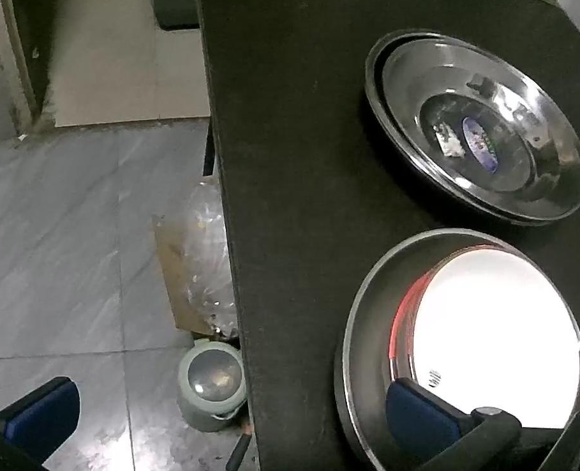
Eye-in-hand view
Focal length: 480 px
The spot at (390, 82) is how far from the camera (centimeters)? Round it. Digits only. 29
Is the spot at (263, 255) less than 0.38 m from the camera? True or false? True
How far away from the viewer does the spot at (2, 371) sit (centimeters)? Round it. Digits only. 82
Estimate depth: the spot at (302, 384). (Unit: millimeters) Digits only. 206
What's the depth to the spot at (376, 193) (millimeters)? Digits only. 270
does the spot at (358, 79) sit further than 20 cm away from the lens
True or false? True
